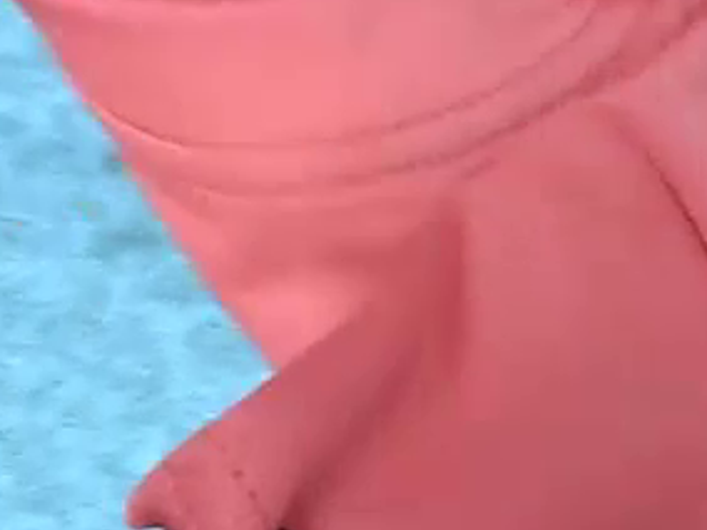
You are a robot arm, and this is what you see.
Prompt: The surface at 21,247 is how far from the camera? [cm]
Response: 19.7 centimeters

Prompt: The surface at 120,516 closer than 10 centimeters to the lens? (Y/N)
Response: N

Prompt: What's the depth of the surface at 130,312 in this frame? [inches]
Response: 8.0 inches

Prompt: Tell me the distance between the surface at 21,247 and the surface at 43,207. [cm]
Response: 0.8 centimeters

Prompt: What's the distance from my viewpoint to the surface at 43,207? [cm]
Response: 19.6 centimeters

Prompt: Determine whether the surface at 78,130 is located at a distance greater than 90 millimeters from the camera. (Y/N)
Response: Y

